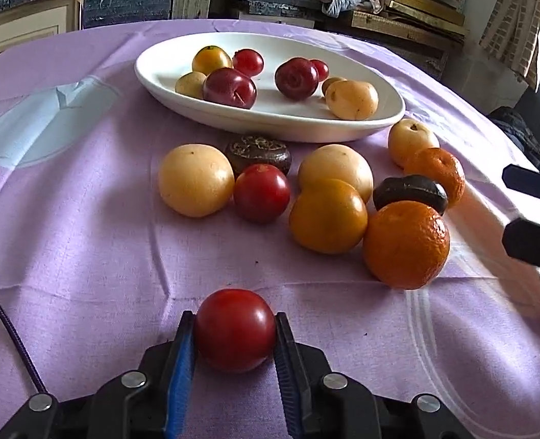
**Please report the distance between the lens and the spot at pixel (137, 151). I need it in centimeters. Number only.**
19.9

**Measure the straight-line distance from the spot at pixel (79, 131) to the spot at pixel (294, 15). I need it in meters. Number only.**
1.342

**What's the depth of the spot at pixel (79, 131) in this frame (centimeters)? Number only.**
21.1

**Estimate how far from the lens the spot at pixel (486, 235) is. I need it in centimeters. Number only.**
20.8

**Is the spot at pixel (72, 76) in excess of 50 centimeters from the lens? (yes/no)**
No.

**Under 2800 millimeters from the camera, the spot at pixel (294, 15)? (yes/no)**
Yes.

